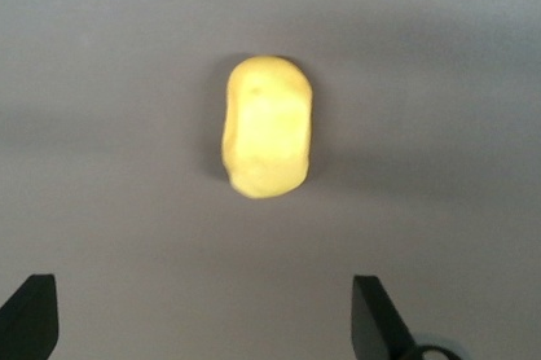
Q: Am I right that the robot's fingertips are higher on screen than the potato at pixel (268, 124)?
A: No.
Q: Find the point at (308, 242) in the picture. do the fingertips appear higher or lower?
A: In the picture, the fingertips appear lower than the point at (308, 242).
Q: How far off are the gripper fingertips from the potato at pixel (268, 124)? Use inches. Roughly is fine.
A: I estimate 5 inches.
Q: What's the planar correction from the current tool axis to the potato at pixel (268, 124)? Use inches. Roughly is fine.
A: Move 1 inch right and 2 inches up.
